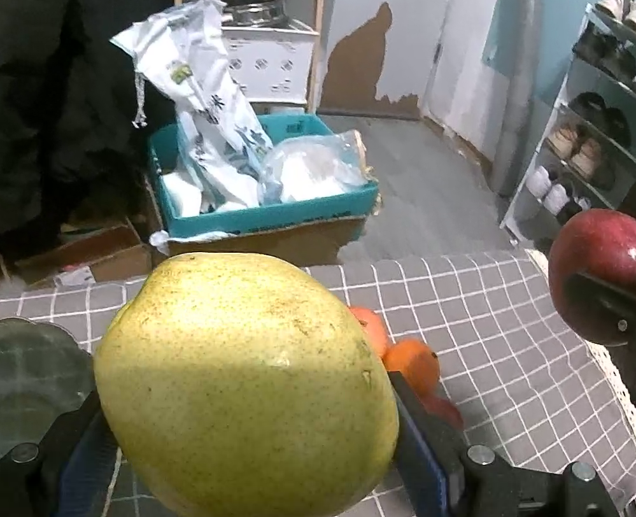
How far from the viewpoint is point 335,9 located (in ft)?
4.624

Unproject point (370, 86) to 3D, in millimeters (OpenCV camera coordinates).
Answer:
(276, -818, 1738)

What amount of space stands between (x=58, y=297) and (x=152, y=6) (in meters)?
0.507

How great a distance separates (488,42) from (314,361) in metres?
1.913

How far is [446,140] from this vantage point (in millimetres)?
1835

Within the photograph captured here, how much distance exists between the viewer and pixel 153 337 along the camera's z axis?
7.1 centimetres

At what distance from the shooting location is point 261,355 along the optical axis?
71 mm

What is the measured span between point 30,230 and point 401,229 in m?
1.026

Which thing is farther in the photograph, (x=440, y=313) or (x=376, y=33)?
(x=376, y=33)

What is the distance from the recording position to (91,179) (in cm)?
58.8

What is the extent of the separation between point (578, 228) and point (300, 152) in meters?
0.512

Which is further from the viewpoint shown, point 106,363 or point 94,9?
point 94,9

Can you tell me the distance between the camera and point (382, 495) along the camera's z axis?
0.296m

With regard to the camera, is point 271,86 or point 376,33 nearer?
point 271,86

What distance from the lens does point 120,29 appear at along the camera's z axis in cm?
45.1

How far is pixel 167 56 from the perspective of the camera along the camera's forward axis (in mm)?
451

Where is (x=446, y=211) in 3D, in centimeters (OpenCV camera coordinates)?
(46.7, -16.7, 135.2)
